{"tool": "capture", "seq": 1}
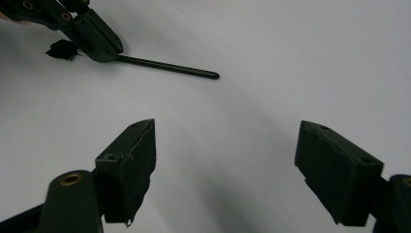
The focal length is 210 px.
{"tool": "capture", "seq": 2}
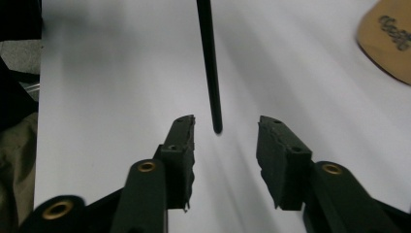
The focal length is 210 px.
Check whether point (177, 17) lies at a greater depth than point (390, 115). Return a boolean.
True
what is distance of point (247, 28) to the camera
21.8 cm.
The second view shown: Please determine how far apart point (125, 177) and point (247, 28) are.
18.2 cm.
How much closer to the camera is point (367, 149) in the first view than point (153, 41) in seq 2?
7.1 cm.
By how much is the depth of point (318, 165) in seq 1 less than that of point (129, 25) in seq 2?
15.0 cm.
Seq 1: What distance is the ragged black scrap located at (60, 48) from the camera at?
20.7 cm.
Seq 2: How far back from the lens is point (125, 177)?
15.3 cm.
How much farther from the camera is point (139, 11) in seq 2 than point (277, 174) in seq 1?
10.1 cm.
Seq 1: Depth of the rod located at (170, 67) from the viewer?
19.0 cm.
